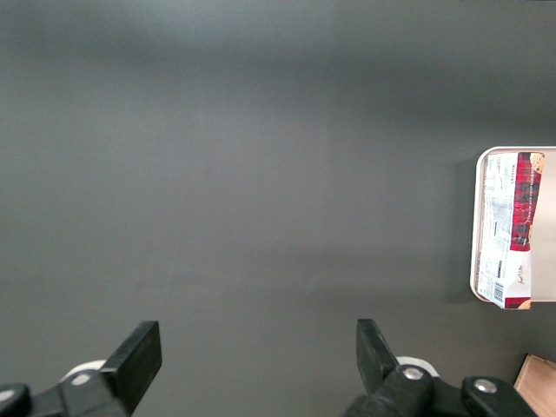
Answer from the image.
**Question:** Distance from camera to pixel (426, 287): does it exceed 140 cm?
**Answer:** No

**Question:** For this image, determine the depth of pixel (149, 121).
**Answer:** 54.0 cm

**Question:** Please tell me the depth of pixel (223, 268) as seen from the camera.
**Answer:** 57.3 cm

**Question:** What is the distance between the camera and pixel (526, 122)?
**Answer:** 54.7 cm

**Question:** What's the depth of pixel (361, 202) in this frame?
**Answer:** 56.0 cm

**Question:** How much distance lies between pixel (426, 287) and pixel (77, 188), point to point?
**Answer:** 61.1 cm

